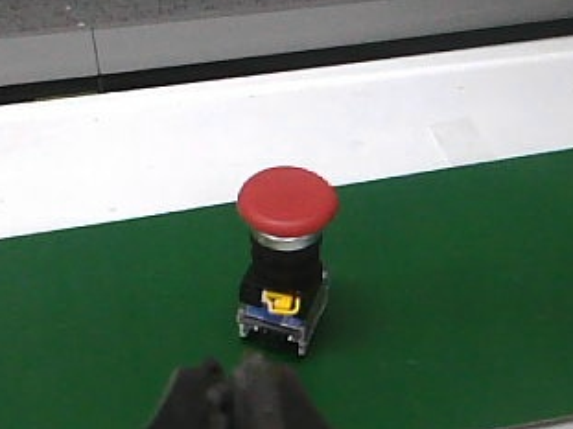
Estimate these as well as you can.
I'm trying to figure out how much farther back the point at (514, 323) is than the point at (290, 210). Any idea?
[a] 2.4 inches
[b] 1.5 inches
a
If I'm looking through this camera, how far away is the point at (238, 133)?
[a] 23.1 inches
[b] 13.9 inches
a
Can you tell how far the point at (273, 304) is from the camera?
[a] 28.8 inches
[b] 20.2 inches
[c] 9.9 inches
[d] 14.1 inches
d
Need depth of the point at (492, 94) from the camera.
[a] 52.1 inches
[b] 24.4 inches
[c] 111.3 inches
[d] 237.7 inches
b
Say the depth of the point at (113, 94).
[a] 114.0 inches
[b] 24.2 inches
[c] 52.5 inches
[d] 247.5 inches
b
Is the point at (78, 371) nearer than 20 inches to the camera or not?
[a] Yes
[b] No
a
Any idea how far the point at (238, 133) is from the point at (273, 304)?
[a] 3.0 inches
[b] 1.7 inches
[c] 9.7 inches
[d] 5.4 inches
c
